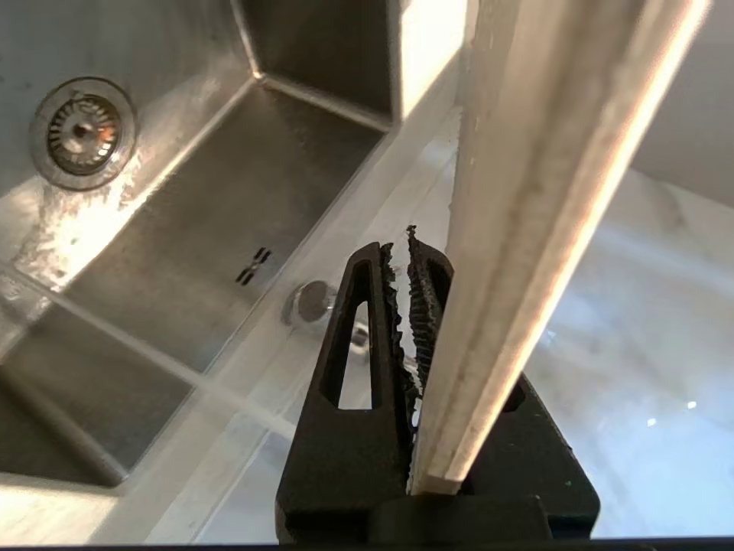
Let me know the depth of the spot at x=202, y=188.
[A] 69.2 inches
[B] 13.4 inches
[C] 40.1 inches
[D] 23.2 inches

D

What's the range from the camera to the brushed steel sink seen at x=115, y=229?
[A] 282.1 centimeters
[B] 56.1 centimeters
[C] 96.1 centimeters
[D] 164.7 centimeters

B

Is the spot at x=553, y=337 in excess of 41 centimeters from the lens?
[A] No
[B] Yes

B

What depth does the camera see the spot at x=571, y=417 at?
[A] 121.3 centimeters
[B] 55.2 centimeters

B

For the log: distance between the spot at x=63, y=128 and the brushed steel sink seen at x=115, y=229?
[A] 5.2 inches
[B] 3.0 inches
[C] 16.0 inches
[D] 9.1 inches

A

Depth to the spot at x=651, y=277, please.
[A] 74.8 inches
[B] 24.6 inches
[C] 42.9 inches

B

